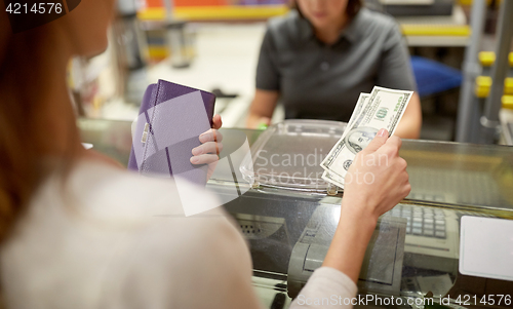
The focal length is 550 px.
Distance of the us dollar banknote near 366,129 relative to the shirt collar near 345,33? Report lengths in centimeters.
56.6
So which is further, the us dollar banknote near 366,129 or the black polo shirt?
black polo shirt
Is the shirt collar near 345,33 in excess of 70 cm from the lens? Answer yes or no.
Yes
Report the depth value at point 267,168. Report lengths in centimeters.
86.6
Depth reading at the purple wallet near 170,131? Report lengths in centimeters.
82.2
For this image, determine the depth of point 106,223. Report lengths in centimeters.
68.3
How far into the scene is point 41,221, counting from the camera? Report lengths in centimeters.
70.1
